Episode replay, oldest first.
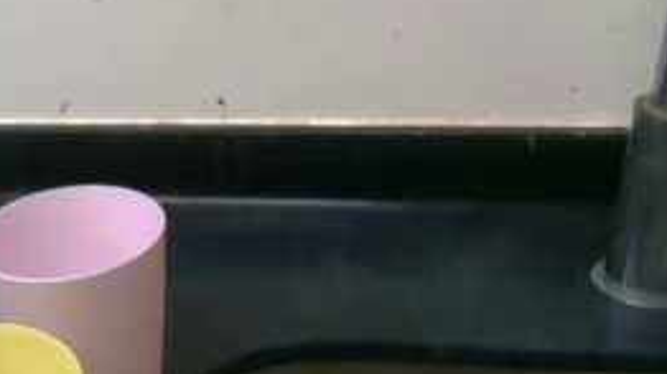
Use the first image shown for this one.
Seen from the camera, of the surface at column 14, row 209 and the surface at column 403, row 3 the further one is the surface at column 403, row 3.
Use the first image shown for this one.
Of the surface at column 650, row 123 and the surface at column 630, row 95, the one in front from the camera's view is the surface at column 650, row 123.
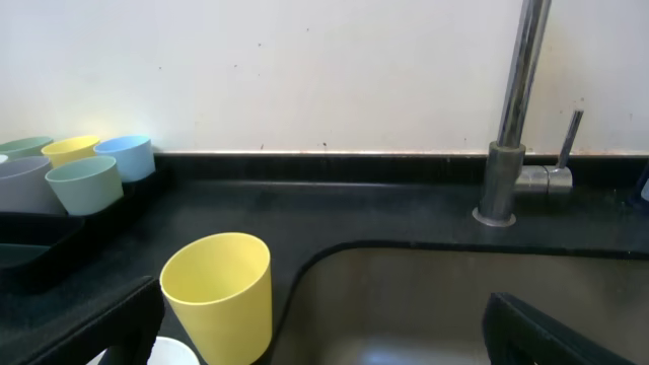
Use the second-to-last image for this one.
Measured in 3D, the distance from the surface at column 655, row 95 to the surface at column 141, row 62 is 0.273 m.
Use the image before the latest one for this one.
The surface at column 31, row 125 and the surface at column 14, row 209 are 0.191 m apart.
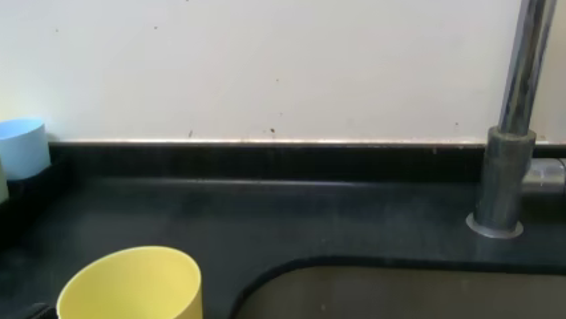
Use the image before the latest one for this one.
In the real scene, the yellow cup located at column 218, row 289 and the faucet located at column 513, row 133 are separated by 0.330 m, point to point.
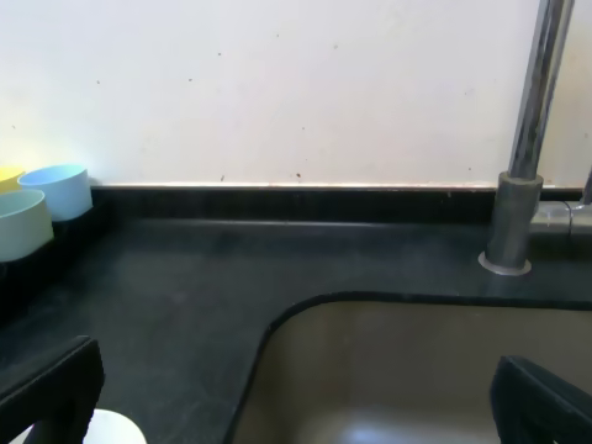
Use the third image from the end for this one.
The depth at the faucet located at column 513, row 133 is 0.353 m.
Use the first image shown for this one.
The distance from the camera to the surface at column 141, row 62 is 0.485 m.
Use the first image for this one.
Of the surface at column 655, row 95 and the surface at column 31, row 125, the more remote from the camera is the surface at column 31, row 125.
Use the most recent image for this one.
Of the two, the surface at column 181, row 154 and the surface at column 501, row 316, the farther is the surface at column 181, row 154.
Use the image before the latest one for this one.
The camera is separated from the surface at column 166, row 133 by 0.521 m.
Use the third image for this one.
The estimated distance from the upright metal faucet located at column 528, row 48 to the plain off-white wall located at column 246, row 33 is 0.259 m.
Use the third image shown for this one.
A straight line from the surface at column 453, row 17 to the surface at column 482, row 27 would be 0.029 m long.
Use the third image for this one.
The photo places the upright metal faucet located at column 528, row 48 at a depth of 0.345 m.
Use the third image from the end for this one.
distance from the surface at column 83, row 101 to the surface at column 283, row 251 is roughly 0.436 m
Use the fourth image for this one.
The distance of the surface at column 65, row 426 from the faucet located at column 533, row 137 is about 0.381 m.
